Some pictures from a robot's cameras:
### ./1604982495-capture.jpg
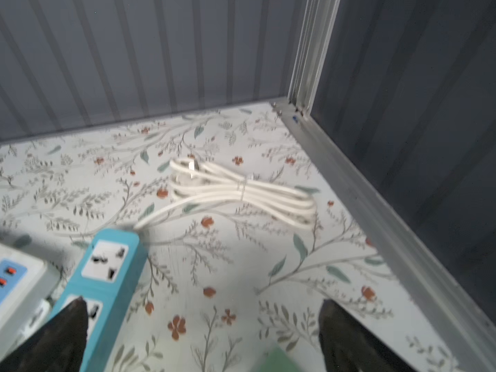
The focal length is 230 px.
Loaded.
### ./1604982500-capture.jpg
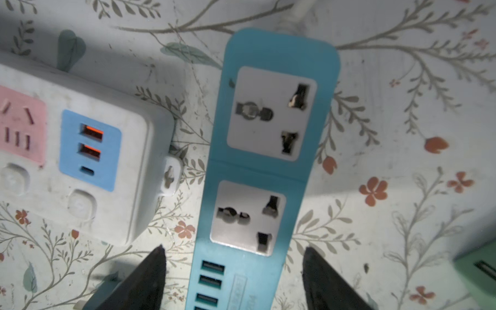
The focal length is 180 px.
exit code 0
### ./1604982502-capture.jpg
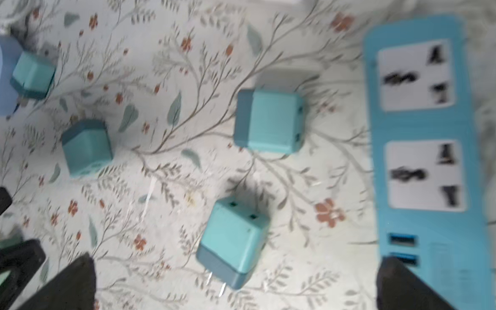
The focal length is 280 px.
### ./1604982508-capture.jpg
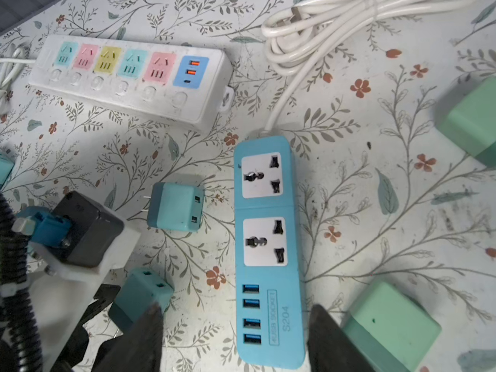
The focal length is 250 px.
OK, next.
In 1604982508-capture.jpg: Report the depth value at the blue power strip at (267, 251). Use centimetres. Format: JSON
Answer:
{"result_cm": 19.7}
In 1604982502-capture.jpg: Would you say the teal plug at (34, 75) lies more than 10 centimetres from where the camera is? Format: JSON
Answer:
{"result": true}
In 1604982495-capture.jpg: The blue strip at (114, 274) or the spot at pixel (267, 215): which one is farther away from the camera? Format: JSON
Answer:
{"result": "spot at pixel (267, 215)"}
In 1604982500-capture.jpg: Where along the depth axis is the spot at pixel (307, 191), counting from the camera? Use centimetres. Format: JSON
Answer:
{"result_cm": 12.2}
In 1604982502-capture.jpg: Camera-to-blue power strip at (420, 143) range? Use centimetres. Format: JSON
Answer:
{"result_cm": 15.7}
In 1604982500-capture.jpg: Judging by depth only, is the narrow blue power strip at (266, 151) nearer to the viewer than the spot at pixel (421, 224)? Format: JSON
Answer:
{"result": true}
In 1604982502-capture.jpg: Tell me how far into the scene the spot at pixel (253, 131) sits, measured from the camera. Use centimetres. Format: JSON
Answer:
{"result_cm": 20.0}
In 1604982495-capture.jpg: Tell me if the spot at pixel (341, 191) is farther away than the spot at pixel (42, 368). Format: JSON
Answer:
{"result": true}
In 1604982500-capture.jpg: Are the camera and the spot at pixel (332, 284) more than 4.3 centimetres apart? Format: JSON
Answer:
{"result": true}
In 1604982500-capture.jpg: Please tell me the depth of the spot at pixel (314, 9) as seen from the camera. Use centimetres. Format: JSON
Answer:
{"result_cm": 10.0}
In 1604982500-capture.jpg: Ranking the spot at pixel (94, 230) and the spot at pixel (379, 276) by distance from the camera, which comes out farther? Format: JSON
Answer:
{"result": "spot at pixel (379, 276)"}
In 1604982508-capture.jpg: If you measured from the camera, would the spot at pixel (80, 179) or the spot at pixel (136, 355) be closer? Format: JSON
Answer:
{"result": "spot at pixel (136, 355)"}
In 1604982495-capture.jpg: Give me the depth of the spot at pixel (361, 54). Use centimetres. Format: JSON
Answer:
{"result_cm": 36.2}
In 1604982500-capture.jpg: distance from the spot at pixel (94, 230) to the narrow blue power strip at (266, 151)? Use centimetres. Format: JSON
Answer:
{"result_cm": 10.7}
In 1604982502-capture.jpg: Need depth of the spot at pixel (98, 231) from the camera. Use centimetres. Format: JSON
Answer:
{"result_cm": 30.6}
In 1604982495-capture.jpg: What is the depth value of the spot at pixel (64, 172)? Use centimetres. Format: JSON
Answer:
{"result_cm": 30.1}
